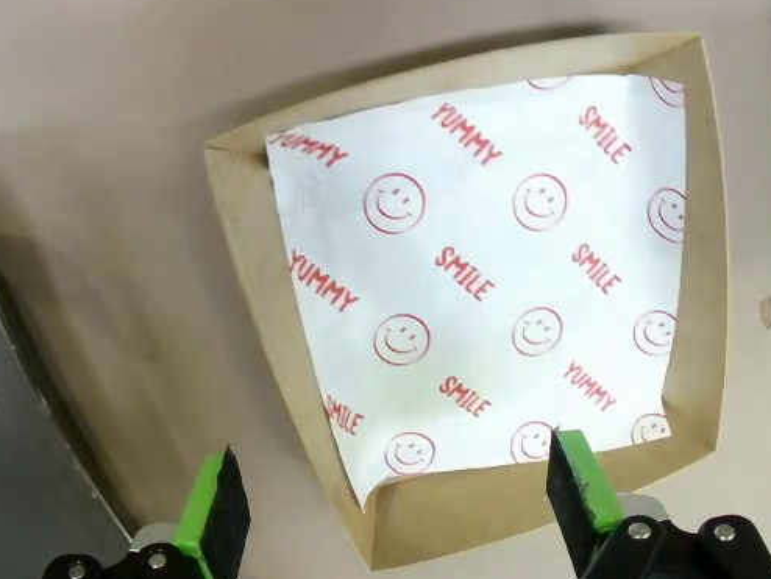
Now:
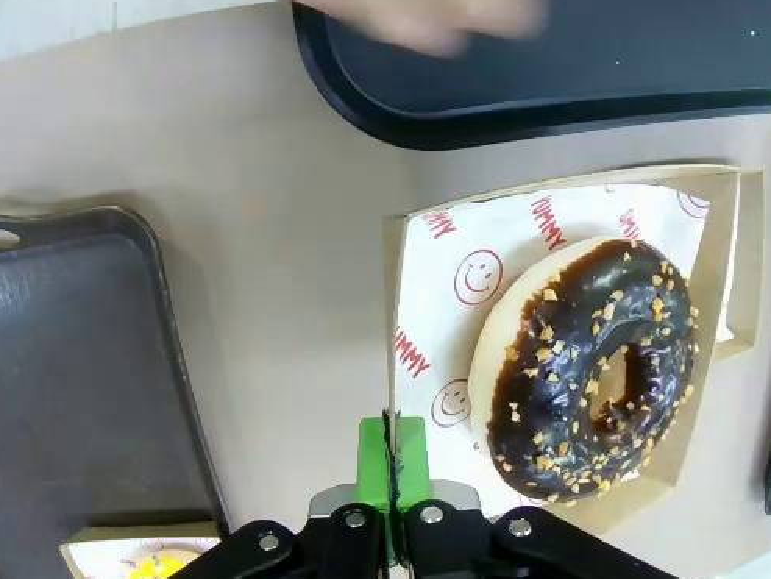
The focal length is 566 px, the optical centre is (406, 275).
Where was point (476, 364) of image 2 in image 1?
moved
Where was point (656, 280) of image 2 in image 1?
moved
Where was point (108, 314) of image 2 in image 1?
out of view
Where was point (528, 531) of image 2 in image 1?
on the gripper
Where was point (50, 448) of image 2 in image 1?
out of view
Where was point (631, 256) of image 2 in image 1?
moved
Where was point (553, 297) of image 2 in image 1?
moved
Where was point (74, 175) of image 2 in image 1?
out of view
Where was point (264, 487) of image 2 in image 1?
out of view
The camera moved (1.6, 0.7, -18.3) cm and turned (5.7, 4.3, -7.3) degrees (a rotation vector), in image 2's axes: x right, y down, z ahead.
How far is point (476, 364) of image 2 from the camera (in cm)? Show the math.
In image 1: it moved, so can't triangulate
Estimated depth ≈ 16.5 cm
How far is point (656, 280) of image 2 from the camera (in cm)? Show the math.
In image 1: it moved, so can't triangulate
Estimated depth ≈ 16.1 cm
